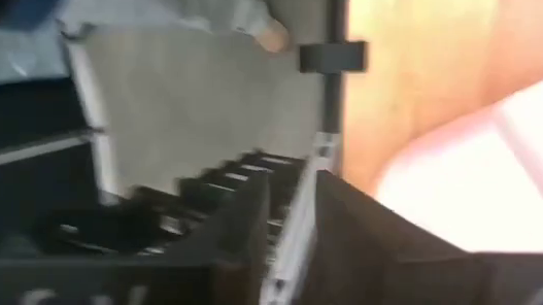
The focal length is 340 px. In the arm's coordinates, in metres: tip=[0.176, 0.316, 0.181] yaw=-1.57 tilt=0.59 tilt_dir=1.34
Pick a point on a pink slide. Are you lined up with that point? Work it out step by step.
Pink slide: pixel (489, 181)
Spot straight below the gripper: (408, 102)
Offset right in the picture: about 0.061 m
Offset up in the picture: about -0.054 m
Picture right, in the arm's axes = (cos(yaw), sin(yaw)) = (cos(-1.57), sin(-1.57)) = (0.001, -1.000)
Picture up, in the arm's axes = (-sin(yaw), cos(yaw)) = (1.000, 0.001)
Move = offset right * picture right + offset up * picture up = 0.061 * (0.001, -1.000) + (-0.054) * (1.000, 0.001) = (-0.054, -0.061) m
Goal = tip + move = (0.176, 0.316) + (-0.054, -0.061) = (0.122, 0.255) m
Length of the move = sqrt((-0.054)^2 + (-0.061)^2) = 0.081 m
Lined up (within 0.02 m)? 0.081 >= 0.02, so no
